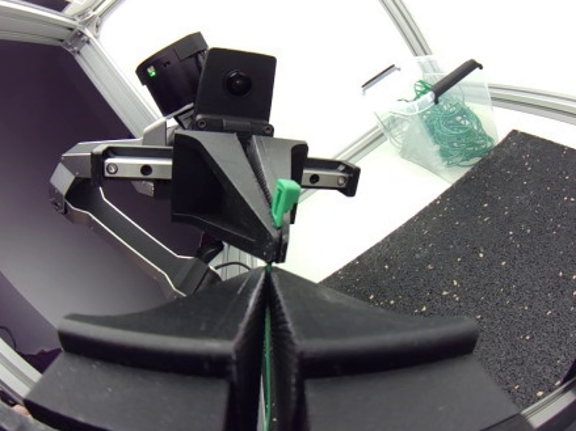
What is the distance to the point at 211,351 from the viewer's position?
0.124 ft

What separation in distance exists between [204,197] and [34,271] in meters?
1.416

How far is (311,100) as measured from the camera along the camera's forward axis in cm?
73.8

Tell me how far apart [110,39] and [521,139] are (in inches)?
37.79

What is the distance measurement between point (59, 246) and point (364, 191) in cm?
150.8

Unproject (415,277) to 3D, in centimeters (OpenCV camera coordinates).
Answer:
(17.2, 8.5, 37.2)

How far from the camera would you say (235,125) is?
16.8cm

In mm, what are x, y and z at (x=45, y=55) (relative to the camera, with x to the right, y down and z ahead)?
(-2052, -1326, 1619)

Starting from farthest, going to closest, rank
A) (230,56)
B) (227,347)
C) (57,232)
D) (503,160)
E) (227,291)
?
1. (57,232)
2. (503,160)
3. (230,56)
4. (227,291)
5. (227,347)

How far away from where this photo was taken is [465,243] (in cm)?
35.2

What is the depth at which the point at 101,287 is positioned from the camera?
1.394 m

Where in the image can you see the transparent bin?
(440,112)

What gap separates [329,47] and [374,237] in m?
0.508

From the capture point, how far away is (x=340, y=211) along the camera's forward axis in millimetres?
644

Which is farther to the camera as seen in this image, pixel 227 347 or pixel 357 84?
pixel 357 84

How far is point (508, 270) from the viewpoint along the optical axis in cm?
27.6

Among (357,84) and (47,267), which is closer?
(357,84)

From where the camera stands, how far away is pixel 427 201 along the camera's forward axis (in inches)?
19.05
